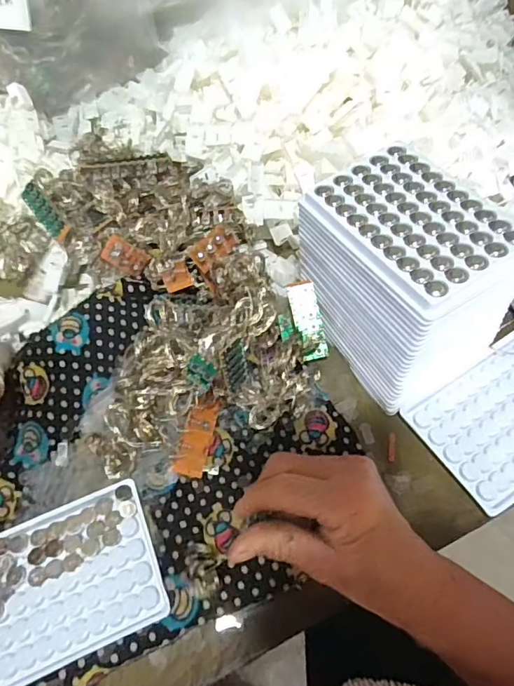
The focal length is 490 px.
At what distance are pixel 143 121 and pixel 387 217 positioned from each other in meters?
0.37

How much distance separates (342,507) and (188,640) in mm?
140

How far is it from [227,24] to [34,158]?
241 millimetres

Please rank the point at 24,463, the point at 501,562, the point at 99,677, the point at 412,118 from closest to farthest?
1. the point at 99,677
2. the point at 24,463
3. the point at 412,118
4. the point at 501,562

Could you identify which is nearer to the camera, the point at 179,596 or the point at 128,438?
the point at 179,596

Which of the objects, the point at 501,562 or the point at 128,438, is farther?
the point at 501,562

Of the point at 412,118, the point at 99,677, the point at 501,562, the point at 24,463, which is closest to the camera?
the point at 99,677

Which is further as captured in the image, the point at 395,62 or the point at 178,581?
the point at 395,62

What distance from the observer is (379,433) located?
0.37 meters

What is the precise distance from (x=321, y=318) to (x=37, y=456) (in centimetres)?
24.4

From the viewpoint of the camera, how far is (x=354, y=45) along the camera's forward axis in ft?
1.45

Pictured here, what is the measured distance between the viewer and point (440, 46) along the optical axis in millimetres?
458

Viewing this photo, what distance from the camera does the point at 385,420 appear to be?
1.219 ft

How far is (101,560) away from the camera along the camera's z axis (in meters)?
0.33

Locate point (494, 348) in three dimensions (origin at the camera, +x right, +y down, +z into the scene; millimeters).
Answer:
(190, 4, 389)

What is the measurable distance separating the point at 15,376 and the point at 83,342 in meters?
0.06

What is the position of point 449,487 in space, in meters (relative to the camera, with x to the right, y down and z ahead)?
(0.135, 0.101, 0.340)

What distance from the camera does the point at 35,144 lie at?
529mm

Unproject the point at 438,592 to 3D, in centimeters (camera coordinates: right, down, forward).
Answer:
(10.3, 14.2, 27.6)

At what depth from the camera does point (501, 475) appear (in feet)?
1.12

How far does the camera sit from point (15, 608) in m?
0.32

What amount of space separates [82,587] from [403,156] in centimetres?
36.5

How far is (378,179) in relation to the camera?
0.33m
